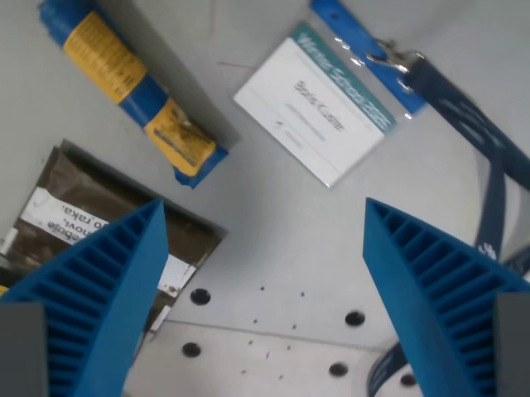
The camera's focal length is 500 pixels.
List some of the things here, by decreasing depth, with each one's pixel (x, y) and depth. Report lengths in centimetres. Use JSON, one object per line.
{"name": "brown tobacco pouch", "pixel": [75, 193], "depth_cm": 38.6}
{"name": "white name badge", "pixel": [304, 95], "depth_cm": 36.4}
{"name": "dark blue lanyard", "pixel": [420, 77], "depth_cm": 35.5}
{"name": "blue yellow wrapped tube", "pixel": [77, 26], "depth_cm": 31.2}

